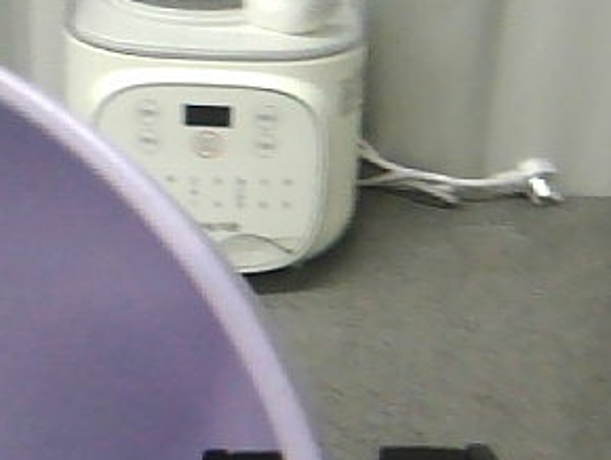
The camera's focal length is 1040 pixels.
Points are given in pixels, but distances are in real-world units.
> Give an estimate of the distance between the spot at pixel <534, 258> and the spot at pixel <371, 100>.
Approximately 19.0 cm.
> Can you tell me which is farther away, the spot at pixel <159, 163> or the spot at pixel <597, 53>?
The spot at pixel <597, 53> is more distant.
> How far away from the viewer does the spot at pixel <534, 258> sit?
It's 78.9 cm away.
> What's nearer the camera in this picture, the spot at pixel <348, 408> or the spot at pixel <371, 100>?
It looks like the spot at pixel <348, 408> is nearer.
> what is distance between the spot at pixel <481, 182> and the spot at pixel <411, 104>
It's about 8.7 cm.
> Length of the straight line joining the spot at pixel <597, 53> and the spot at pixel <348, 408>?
About 39.7 cm, straight-line.
